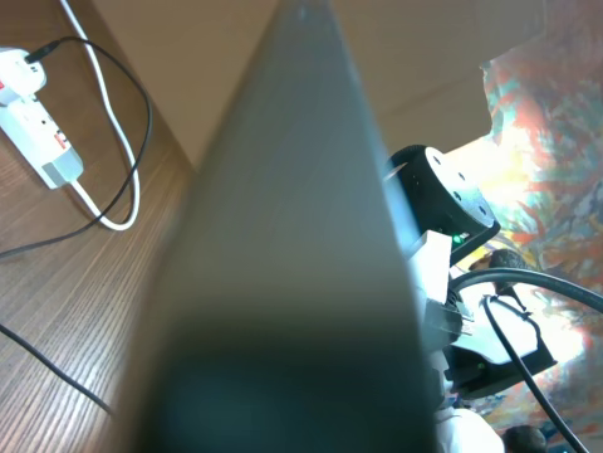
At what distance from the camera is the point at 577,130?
2.460 m

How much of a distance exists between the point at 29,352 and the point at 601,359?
3.994 metres

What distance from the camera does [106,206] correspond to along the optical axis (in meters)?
0.562

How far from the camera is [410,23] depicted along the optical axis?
0.786 meters

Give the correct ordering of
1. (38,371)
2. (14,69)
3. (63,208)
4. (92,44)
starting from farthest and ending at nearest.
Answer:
(92,44)
(63,208)
(14,69)
(38,371)

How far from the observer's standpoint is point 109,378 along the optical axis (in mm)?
456

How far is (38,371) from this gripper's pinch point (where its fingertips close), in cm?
38.6

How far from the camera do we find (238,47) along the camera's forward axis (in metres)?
0.792

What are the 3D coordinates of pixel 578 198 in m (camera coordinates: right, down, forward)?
(1.835, -0.187, 2.668)

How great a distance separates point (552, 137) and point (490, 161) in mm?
380

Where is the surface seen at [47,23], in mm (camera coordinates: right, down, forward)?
(-372, -297, 591)

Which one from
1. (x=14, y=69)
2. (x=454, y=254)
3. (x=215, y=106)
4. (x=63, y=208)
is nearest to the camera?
(x=454, y=254)

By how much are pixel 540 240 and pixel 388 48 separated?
100.82 inches

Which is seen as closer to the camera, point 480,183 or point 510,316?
point 510,316

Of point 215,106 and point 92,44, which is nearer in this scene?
point 92,44

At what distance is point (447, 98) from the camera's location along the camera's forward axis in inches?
34.38

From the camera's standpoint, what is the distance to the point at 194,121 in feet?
2.840

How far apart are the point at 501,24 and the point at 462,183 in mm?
744

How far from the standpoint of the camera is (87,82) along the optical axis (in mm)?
629

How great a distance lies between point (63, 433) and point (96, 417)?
0.043 metres

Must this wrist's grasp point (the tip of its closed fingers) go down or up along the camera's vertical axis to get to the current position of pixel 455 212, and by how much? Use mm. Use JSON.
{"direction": "up", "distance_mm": 41}

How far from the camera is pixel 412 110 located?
880mm

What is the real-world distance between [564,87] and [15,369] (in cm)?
283.2

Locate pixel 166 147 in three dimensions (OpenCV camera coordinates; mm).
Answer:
(-272, -158, 819)

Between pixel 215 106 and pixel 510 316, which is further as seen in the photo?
pixel 215 106

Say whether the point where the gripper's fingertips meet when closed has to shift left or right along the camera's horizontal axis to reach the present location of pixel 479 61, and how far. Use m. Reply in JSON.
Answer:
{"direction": "right", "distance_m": 0.367}

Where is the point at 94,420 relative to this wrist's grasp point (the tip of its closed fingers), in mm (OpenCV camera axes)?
(-212, 166, 319)
